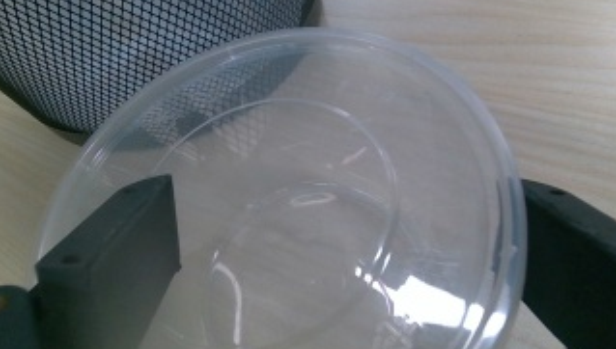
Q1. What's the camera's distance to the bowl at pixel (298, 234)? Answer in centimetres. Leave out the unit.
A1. 17.1

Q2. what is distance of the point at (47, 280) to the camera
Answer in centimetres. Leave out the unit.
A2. 6.3

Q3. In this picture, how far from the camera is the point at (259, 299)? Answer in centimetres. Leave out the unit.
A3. 16.1

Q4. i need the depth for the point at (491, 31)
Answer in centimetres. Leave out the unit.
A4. 21.3

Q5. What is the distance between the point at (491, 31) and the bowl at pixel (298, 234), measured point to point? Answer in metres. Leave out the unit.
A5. 0.143

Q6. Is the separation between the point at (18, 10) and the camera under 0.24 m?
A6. Yes.

